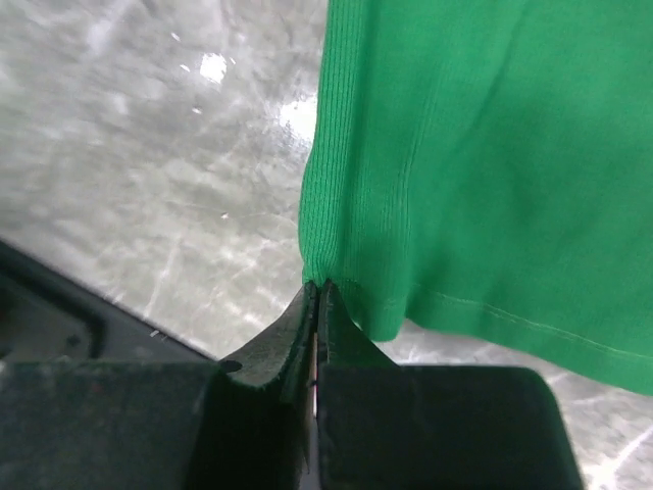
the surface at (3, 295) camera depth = 21.5 cm
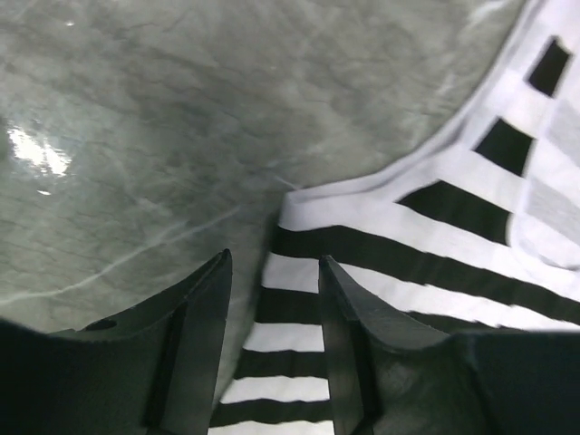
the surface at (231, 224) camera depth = 15.1 cm
